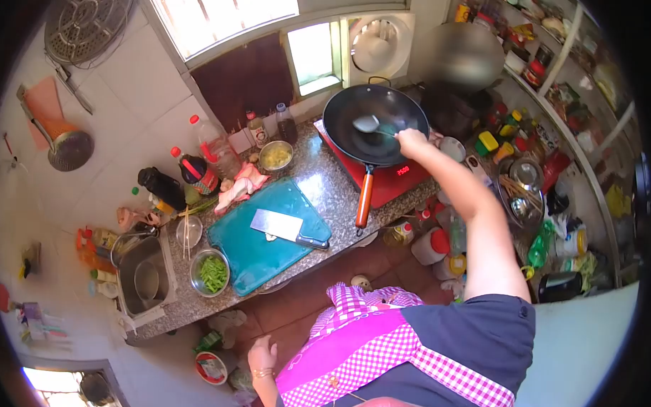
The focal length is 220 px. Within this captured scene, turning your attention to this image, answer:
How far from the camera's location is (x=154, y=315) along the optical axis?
0.630 metres

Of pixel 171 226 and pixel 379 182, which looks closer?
pixel 379 182

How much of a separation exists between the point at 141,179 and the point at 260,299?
1.092 meters

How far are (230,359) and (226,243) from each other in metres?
0.928

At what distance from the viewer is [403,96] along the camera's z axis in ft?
2.278

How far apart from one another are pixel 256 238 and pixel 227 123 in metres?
0.430

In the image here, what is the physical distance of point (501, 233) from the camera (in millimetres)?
243

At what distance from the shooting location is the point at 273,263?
693 millimetres

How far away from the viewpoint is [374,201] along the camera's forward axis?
0.691 metres

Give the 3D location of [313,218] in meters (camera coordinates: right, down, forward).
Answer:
(-0.043, 0.053, 0.752)

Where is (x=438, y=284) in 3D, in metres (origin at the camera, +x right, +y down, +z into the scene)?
(0.765, 0.541, 1.260)

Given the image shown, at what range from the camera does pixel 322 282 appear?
4.463 feet

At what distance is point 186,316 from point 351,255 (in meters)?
1.027

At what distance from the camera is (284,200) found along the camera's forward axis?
78.1 centimetres

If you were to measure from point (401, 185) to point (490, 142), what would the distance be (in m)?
0.509

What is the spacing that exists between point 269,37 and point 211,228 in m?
0.703

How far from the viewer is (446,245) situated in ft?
3.732

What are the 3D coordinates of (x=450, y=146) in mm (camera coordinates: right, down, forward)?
(517, -235, 770)

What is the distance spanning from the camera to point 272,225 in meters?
0.736

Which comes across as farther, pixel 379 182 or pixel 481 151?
pixel 481 151
